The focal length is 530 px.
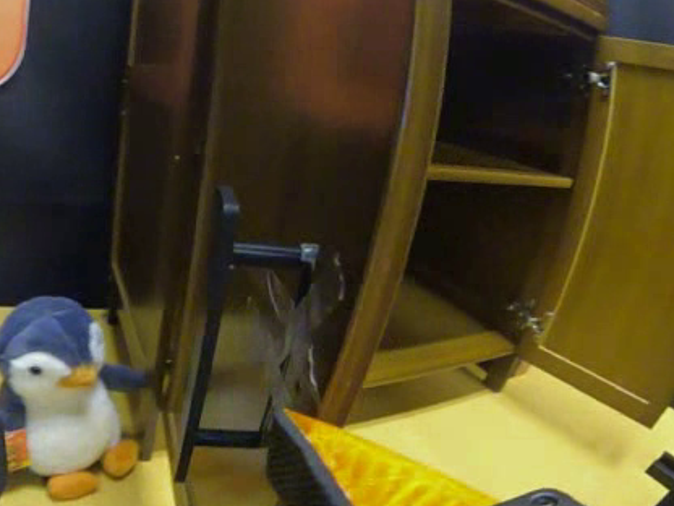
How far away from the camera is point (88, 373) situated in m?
0.374

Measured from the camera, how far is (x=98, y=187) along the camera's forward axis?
75.3cm

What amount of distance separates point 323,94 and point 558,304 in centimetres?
62.5

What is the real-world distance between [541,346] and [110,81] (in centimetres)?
79.1

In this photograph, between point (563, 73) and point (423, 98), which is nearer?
point (423, 98)

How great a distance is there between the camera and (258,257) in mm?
174

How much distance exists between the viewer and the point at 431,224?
0.923 m

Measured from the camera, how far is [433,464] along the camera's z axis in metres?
0.571

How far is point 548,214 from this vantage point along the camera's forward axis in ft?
2.278

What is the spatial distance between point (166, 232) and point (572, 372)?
0.604 metres

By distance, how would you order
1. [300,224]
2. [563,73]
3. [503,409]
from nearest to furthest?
[300,224] < [563,73] < [503,409]

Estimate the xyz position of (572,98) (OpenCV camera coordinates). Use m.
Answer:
(0.338, -0.214, 0.629)

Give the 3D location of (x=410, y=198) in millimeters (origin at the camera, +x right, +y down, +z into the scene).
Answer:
(20, -15, 135)

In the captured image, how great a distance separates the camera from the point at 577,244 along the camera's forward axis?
648mm

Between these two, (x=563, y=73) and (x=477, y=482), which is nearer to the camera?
(x=477, y=482)

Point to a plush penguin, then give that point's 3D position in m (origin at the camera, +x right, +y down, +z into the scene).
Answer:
(60, 394), at (-0.215, 0.140, 0.368)

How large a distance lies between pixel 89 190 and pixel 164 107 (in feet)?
1.359

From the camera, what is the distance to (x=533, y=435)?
0.681 metres
